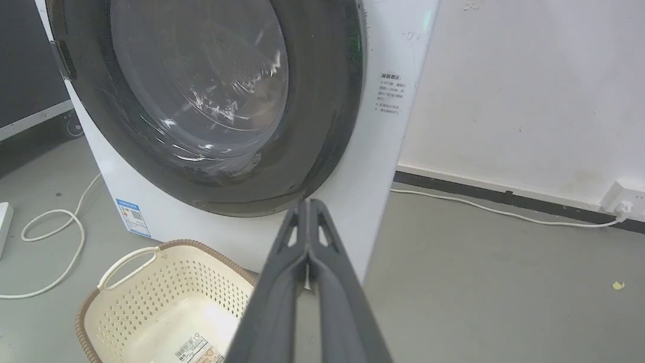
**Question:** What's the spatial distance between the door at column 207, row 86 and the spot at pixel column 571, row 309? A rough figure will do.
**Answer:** Approximately 919 mm.

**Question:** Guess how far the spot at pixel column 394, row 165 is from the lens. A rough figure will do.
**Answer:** Approximately 408 mm.

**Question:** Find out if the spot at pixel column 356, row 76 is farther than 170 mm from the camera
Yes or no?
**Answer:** Yes.

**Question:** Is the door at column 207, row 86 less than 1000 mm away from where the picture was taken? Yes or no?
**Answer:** Yes.

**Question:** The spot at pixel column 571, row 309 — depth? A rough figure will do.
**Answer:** Approximately 682 mm.

